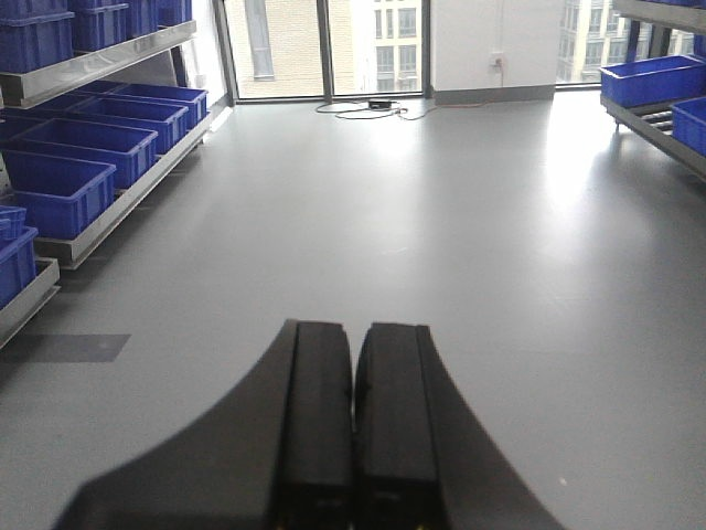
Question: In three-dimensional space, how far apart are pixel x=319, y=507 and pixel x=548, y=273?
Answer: 6.4ft

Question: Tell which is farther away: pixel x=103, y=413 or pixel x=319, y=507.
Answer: Pixel x=103, y=413

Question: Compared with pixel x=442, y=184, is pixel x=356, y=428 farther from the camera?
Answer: No

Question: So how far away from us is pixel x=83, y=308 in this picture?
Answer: 6.1ft

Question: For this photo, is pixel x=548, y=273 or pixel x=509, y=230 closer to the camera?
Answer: Pixel x=548, y=273

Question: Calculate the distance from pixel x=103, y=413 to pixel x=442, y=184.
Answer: 6.0ft

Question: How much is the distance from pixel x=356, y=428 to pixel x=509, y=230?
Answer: 7.2ft

